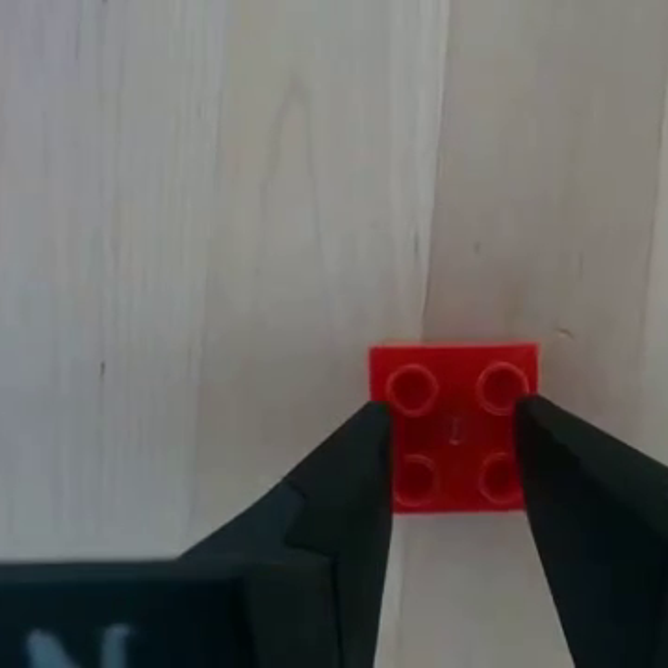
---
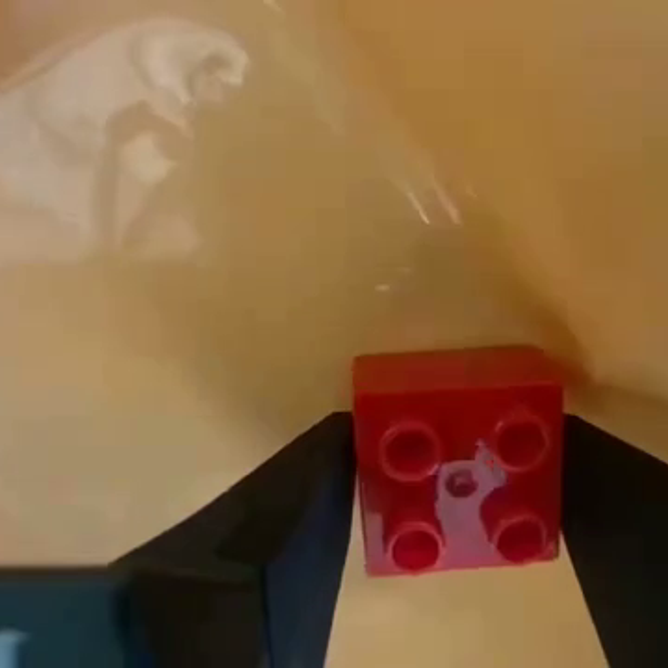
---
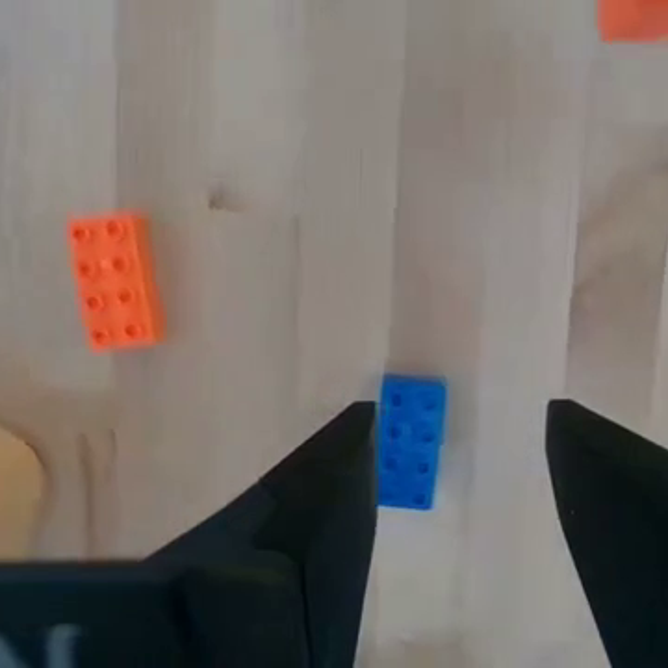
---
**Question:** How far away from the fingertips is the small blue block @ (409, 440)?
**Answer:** 19.3 centimetres

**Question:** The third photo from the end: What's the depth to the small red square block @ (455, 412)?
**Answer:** 11.1 centimetres

